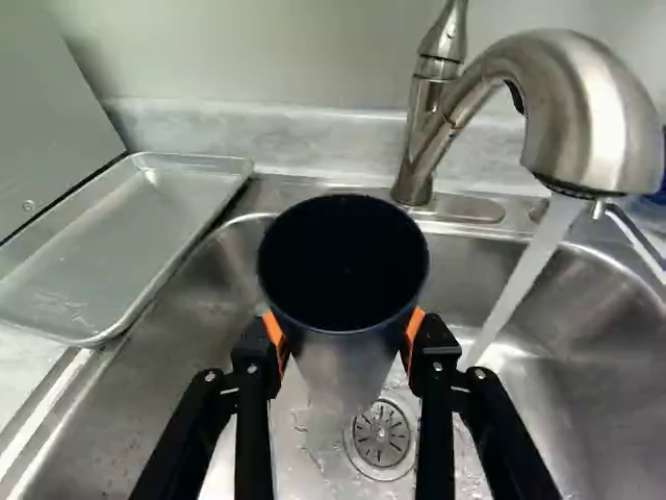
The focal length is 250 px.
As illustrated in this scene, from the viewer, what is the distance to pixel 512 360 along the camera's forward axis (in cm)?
40.0

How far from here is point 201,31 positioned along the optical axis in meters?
0.332

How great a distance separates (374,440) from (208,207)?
41.7 cm

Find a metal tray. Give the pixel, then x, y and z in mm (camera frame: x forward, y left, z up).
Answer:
(120, 245), at (309, 284, 19)

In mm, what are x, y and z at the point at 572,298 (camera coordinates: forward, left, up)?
(326, -307, -51)

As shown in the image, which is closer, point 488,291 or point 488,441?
point 488,441

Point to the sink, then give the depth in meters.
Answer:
[583, 354], 0.326 meters

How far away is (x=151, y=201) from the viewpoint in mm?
372

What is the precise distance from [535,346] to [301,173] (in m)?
0.474

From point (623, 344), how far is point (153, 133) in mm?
740

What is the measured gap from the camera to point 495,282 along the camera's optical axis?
0.359 metres

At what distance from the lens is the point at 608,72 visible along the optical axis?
0.315 feet

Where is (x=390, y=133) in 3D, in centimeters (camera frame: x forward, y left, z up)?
(37.3, -7.1, 19.2)

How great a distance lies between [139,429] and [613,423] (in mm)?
518

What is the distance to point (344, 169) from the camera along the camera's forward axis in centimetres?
41.7

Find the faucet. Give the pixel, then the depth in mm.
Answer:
(593, 115), 94 mm

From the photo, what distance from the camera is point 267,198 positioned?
381 mm

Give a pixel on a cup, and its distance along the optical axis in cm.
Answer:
(343, 273), 18.1 cm

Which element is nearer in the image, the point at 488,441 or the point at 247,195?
the point at 488,441

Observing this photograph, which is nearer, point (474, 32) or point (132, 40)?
point (474, 32)

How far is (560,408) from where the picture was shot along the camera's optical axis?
0.343 m
